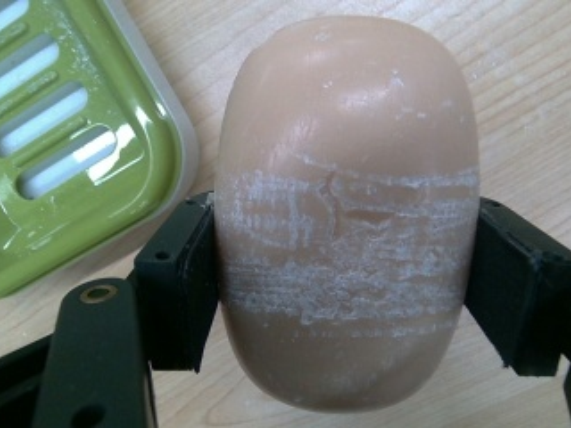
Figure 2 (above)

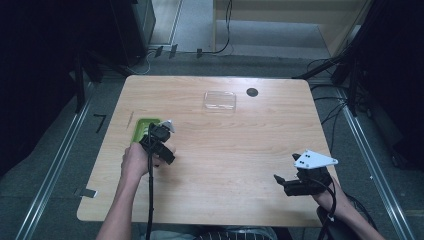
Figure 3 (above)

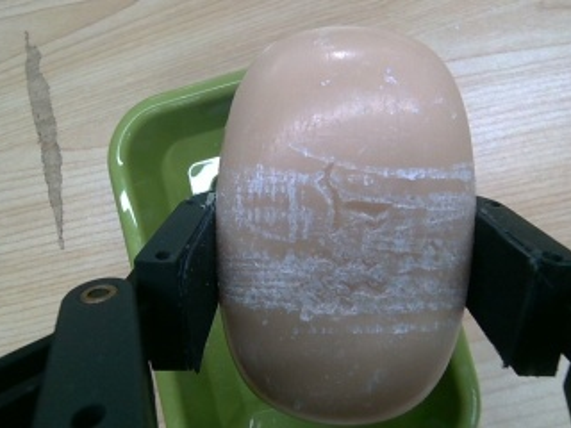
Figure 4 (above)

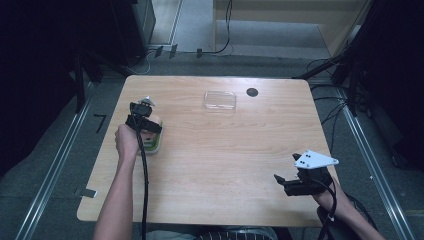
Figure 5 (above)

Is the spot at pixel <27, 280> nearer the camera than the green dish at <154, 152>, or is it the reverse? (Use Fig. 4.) The green dish at <154, 152>
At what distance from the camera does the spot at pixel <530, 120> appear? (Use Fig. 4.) 144 mm
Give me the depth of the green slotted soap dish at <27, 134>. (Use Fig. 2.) 140 mm
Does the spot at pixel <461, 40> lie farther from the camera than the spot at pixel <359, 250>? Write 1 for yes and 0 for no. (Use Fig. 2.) 1
